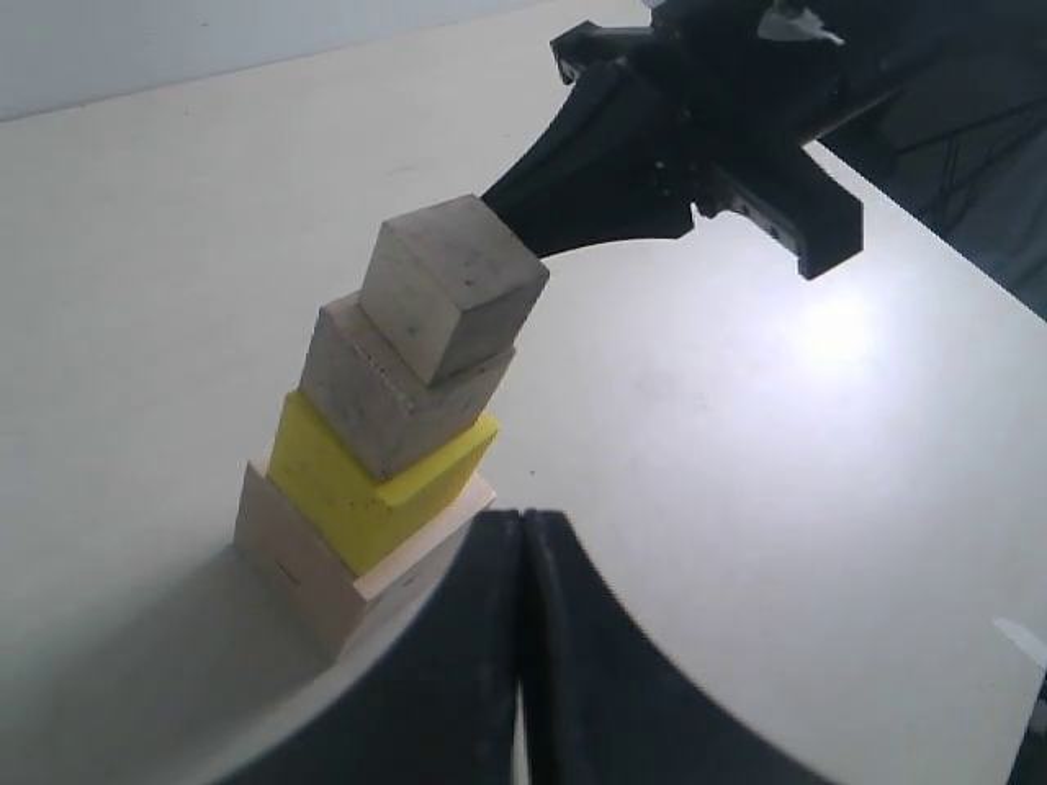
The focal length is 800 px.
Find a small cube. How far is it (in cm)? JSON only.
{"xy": [452, 282], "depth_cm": 23.7}
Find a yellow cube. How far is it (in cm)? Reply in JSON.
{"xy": [365, 515], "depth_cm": 29.9}
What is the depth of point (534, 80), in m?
0.76
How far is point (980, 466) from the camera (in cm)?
62.9
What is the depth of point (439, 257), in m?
0.24
